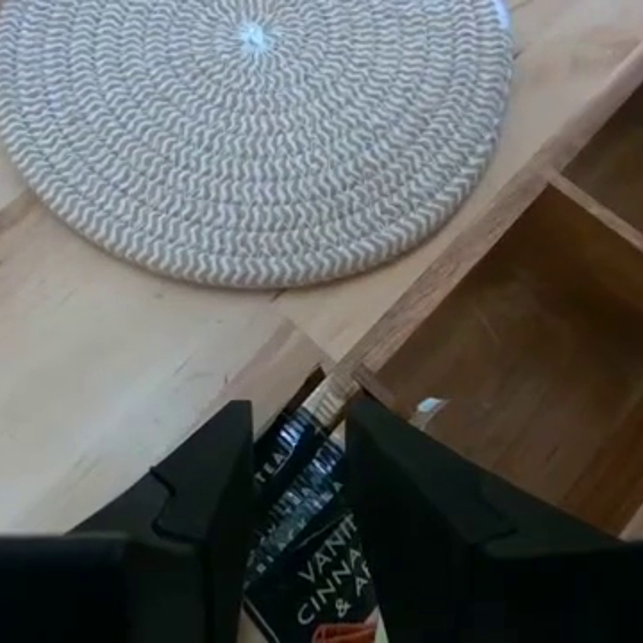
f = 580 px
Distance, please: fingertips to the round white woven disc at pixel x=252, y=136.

5 inches

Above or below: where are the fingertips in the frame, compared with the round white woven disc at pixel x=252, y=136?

below

